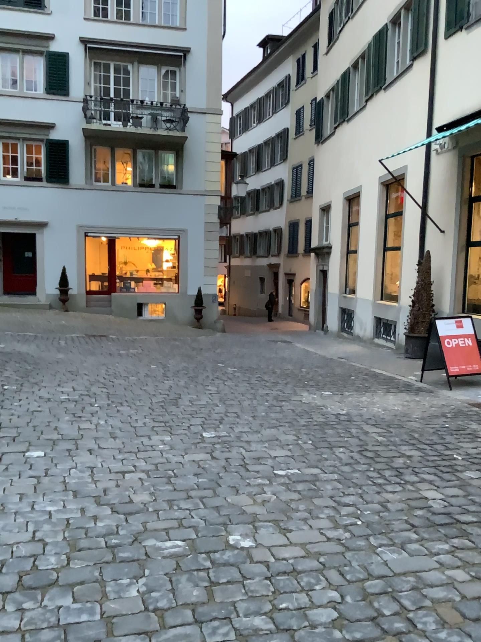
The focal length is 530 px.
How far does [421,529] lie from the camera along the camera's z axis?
287 cm

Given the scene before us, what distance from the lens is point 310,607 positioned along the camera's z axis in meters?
2.14

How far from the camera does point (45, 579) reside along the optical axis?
2.21m

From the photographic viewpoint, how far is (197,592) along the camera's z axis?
7.15 feet

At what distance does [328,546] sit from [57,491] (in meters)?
1.55

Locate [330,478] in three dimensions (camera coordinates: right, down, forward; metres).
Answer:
(0.61, 1.10, 3.56)

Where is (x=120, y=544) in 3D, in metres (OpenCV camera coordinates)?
(-0.56, 1.09, 2.52)

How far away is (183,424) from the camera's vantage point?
4.70 metres

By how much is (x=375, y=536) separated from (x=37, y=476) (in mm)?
2007

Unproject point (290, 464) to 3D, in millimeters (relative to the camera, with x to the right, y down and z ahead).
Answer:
(365, 1071, 3820)

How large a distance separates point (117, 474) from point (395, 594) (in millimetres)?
1844

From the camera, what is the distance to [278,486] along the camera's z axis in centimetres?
338

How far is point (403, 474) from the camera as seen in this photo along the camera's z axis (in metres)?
3.70

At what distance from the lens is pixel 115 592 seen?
2.15 m

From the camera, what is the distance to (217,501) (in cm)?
309
